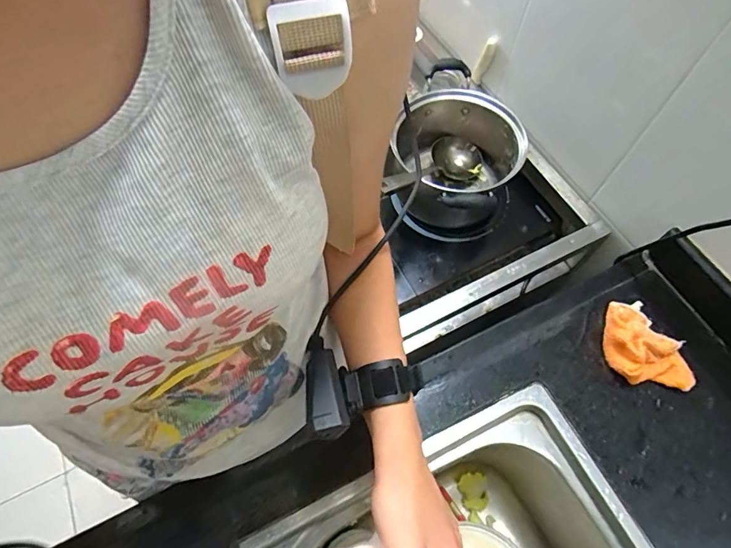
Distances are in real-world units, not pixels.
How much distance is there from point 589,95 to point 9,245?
26.36 inches

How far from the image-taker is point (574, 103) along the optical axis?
2.078 ft

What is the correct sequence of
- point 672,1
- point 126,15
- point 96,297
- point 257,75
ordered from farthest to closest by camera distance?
point 672,1 → point 96,297 → point 257,75 → point 126,15

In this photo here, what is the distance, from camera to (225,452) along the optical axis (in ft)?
1.302

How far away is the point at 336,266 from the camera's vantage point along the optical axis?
40.2 centimetres

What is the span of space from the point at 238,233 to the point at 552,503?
0.525m

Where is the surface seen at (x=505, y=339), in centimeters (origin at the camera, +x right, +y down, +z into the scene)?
(17.2, 8.1, 53.7)

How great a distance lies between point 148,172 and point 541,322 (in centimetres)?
49.3

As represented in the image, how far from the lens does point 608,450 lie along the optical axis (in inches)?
19.01

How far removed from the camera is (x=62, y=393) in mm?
218

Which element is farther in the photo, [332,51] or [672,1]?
[672,1]

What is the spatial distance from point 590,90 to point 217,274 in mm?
600

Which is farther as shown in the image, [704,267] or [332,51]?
[704,267]

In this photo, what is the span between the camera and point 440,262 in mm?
668

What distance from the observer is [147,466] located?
38.0cm

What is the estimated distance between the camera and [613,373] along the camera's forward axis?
1.701ft

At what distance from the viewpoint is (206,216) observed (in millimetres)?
201

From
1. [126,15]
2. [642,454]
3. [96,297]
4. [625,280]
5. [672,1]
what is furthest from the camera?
[625,280]

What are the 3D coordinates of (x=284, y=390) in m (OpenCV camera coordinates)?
(-0.071, 0.101, 0.379)

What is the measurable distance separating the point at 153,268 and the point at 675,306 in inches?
24.73

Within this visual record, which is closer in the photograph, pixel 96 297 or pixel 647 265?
pixel 96 297

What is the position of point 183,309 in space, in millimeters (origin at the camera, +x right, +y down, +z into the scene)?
(-92, 18, 220)

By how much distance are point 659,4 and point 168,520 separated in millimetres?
744
